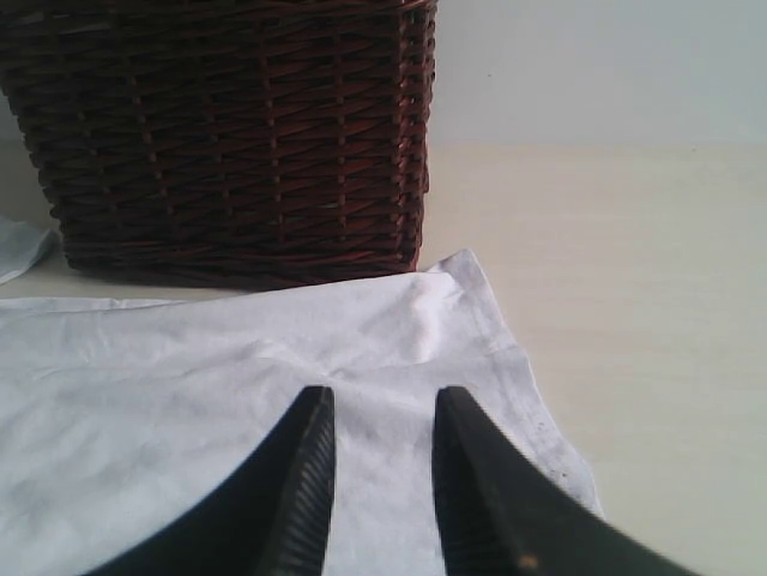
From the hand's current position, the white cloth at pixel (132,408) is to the left.
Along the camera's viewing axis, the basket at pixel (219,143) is 38.7 centimetres out.
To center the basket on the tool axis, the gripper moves 10.2 centimetres to the left and 1.2 centimetres up.
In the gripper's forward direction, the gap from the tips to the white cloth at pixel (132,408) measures 20.1 centimetres.
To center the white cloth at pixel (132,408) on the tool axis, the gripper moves 14.4 centimetres to the left and 13.0 centimetres down.
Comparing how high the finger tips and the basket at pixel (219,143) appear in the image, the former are lower.
